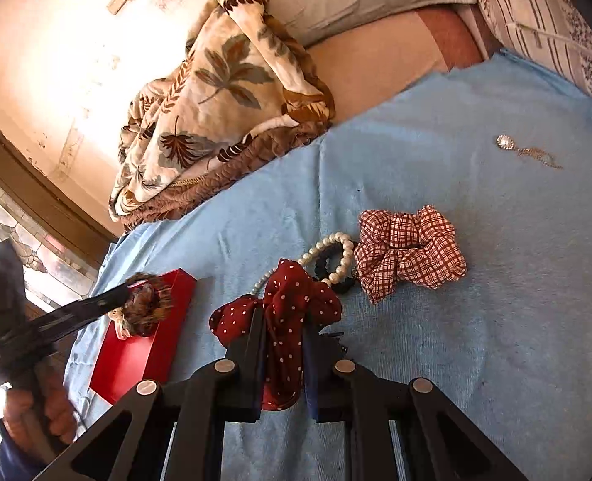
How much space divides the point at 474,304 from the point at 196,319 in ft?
1.03

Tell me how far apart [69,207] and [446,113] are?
1.56 meters

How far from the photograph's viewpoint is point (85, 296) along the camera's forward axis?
0.94 meters

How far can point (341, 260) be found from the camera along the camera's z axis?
22.4 cm

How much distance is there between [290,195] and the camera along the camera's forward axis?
358 mm

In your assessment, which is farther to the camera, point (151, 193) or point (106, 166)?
point (106, 166)

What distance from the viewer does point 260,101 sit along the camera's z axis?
1.365ft

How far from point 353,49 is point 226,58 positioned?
0.735 ft

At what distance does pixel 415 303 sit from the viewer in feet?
0.56

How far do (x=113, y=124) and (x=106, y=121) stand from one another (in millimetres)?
40

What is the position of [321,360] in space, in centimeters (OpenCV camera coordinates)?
(0.9, 4.0, 7.8)

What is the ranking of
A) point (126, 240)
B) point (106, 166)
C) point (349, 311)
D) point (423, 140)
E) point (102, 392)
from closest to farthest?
point (349, 311) → point (423, 140) → point (102, 392) → point (126, 240) → point (106, 166)

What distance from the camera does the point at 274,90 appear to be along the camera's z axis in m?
0.41

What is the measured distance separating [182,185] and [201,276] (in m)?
0.28

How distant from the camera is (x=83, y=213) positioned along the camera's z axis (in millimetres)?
1024

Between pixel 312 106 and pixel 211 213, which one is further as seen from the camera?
pixel 211 213

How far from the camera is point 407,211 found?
223 millimetres

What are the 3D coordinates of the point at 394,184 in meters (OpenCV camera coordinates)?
(0.105, -0.060, 0.254)

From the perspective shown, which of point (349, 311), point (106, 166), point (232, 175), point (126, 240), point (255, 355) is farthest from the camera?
point (106, 166)

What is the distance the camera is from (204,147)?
0.45 meters

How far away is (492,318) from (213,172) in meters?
0.53

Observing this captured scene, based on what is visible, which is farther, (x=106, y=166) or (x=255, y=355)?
(x=106, y=166)

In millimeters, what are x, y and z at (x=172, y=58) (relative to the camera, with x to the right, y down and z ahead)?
(-366, -570, 569)
